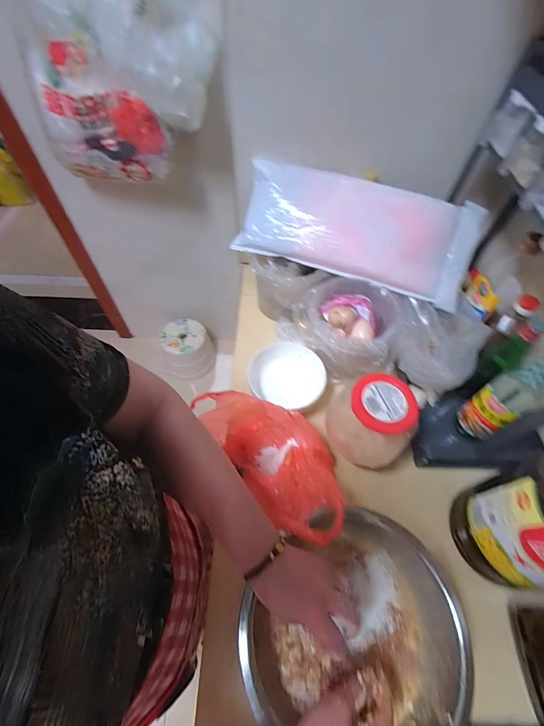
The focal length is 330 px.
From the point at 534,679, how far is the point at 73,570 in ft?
1.755

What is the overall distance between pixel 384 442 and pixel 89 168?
1001 millimetres

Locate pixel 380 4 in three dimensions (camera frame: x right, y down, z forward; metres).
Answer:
(0.141, -0.467, 0.427)

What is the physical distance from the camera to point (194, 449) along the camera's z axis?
36.2cm

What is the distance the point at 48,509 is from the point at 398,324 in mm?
571

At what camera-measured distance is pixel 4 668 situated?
0.587 ft

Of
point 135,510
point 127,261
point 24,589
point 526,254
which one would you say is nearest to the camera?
point 24,589

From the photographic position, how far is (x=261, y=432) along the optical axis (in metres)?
0.605

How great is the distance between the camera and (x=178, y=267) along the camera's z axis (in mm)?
1320

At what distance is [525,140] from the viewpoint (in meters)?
0.461

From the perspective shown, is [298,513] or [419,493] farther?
[419,493]

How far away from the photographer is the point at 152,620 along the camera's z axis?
29.5 centimetres

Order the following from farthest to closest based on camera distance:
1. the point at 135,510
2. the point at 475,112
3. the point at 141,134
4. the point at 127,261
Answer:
the point at 127,261
the point at 141,134
the point at 475,112
the point at 135,510

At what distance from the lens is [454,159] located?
2.549 ft

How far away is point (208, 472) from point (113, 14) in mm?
880

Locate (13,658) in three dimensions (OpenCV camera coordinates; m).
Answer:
(-0.144, 0.164, 0.183)

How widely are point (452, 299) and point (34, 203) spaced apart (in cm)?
266.8

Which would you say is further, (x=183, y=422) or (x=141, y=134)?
(x=141, y=134)

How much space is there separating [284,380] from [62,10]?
883mm

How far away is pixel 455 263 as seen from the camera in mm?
642

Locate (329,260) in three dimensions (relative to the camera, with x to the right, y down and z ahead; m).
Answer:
(0.117, -0.210, 0.668)

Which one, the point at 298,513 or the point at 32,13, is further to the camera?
the point at 32,13

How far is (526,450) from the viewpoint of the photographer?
21.50 inches
